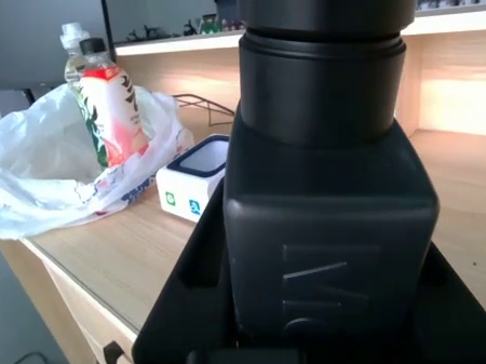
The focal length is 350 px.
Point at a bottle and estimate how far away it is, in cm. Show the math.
Position in the image: (110, 113)
Edges: (84, 106), (134, 93)
Size in the image = √((134 − 84)² + (106 − 93)²) = 52 px
Real size ≈ 6.9 cm
Depth = focal length × real size / size in the image = 350 × 6.9 / 52 = 46.4 cm
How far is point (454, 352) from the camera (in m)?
0.067
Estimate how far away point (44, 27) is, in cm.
90.1
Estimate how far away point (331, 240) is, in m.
0.060
